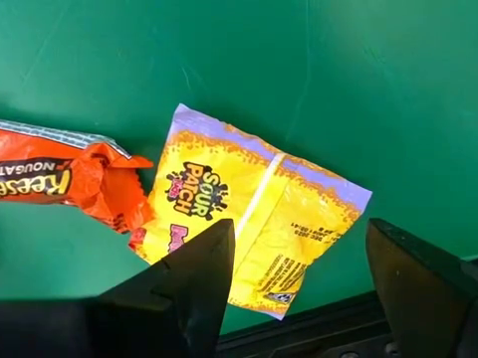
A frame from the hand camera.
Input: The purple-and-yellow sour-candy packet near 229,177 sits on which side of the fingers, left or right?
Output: left
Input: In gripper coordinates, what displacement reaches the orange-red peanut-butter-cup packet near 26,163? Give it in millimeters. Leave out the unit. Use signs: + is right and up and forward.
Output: (-93, 22, 6)
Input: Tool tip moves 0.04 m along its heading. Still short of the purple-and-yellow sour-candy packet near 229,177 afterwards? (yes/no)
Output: No.
